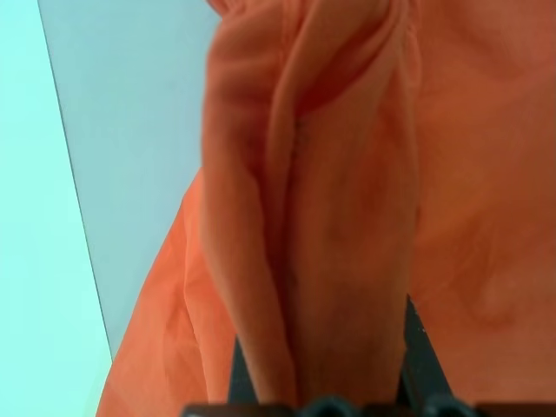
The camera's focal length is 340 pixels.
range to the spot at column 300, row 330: 8 centimeters
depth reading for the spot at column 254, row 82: 9 centimeters
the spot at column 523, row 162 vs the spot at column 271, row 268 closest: the spot at column 271, row 268
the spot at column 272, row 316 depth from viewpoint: 8 centimeters
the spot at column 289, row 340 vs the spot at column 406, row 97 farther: the spot at column 406, row 97
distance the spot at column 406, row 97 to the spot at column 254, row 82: 5 centimeters
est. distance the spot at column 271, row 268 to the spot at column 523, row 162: 11 centimeters
